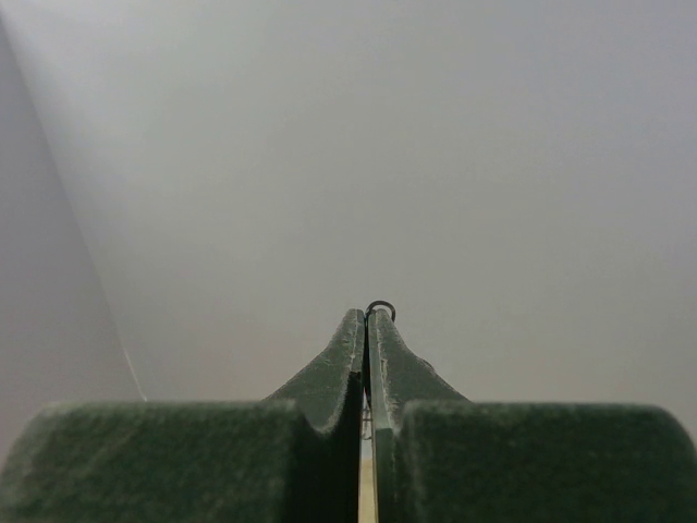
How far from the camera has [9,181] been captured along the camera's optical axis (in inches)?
33.87

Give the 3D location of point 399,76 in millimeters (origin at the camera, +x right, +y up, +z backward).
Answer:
(68, 245, -628)

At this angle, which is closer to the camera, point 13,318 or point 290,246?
point 290,246

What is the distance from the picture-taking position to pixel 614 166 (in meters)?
0.572

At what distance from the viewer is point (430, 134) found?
0.641 metres

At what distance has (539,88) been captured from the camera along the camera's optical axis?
0.572 meters

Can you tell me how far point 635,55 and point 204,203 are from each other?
2.175 ft

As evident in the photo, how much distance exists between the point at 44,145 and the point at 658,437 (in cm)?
109.3

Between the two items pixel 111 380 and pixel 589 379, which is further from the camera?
pixel 111 380

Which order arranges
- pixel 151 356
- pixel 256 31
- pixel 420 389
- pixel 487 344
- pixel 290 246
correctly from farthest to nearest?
pixel 151 356 > pixel 290 246 > pixel 487 344 > pixel 256 31 > pixel 420 389

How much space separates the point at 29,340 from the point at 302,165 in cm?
60.6

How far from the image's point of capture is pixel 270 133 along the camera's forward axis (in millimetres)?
729

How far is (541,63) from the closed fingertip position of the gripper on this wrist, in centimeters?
53.7

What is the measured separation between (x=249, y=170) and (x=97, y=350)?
1.801 ft

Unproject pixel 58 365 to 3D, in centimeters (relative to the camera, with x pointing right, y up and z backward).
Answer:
(-55.7, -20.0, -92.5)

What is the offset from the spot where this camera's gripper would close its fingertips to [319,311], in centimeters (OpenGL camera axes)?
(-5.5, -6.8, -67.2)

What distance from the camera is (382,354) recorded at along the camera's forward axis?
3.98 inches

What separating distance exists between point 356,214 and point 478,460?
70.0cm

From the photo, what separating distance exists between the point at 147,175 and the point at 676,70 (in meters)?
0.799

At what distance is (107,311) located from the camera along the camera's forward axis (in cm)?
102.8

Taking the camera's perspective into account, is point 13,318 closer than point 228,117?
No

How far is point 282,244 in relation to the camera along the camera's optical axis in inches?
31.39

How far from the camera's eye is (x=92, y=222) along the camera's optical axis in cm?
94.3

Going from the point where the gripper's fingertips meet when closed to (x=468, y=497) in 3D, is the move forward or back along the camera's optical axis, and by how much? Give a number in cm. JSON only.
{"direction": "back", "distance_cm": 12.0}

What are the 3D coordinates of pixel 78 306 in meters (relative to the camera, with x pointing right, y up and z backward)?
(-0.542, -0.091, -0.971)

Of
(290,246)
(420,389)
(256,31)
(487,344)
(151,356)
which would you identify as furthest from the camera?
(151,356)

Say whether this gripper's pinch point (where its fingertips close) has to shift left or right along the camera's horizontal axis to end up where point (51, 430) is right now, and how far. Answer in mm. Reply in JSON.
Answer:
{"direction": "left", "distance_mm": 27}
